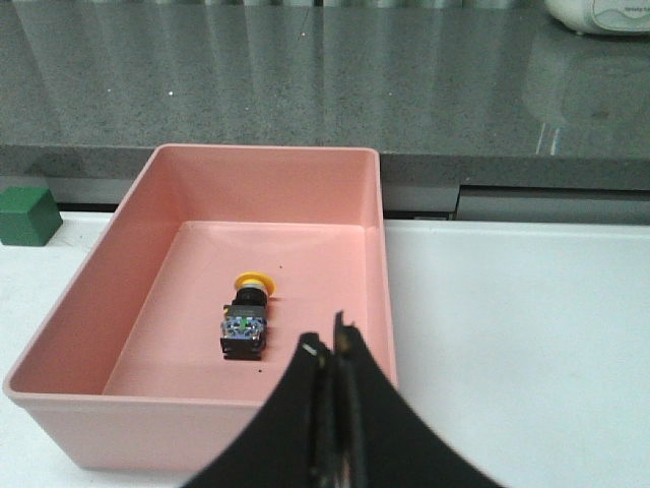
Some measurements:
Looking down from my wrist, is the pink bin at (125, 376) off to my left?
yes
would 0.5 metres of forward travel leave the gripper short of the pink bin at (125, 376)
no
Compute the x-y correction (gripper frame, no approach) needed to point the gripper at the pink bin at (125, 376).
left: 0.172 metres / down: 0.194 metres
